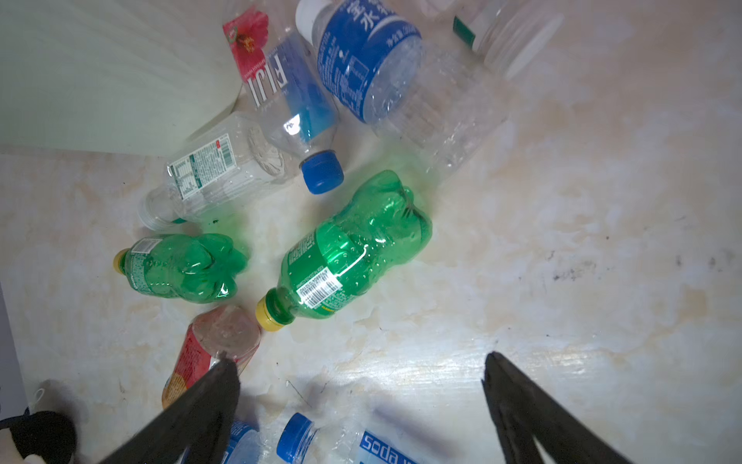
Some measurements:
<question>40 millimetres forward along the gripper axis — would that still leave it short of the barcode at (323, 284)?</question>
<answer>Yes.</answer>
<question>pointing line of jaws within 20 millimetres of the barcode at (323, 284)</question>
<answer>No.</answer>
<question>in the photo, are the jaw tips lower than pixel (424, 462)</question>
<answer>No.</answer>
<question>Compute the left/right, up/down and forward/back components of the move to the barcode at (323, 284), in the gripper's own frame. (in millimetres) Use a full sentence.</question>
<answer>Move the gripper 24 millimetres left, 30 millimetres down and 81 millimetres forward.</answer>
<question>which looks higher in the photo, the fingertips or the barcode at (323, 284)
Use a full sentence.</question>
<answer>In the photo, the barcode at (323, 284) appears higher than the fingertips.</answer>
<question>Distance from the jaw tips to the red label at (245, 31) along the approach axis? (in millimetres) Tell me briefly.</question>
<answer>The red label at (245, 31): 174 millimetres.</answer>
